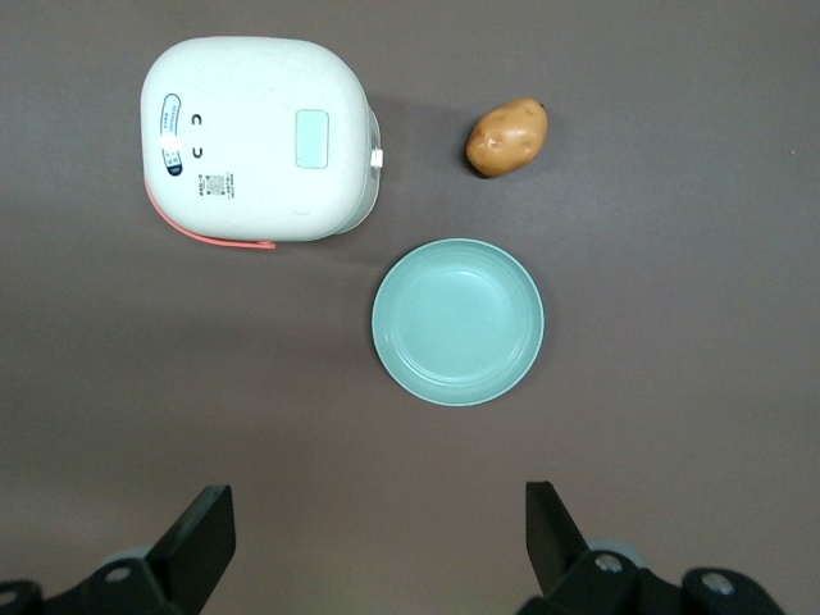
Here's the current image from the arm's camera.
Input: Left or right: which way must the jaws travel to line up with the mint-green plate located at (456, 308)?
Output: Right, no doubt.
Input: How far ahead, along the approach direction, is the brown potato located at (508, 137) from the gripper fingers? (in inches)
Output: Looks like 15.0 in.
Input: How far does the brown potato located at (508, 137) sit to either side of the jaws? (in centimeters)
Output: For the brown potato located at (508, 137): 10.3 cm right.
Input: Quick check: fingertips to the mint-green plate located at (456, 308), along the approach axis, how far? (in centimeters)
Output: I'd say 43.2 cm.
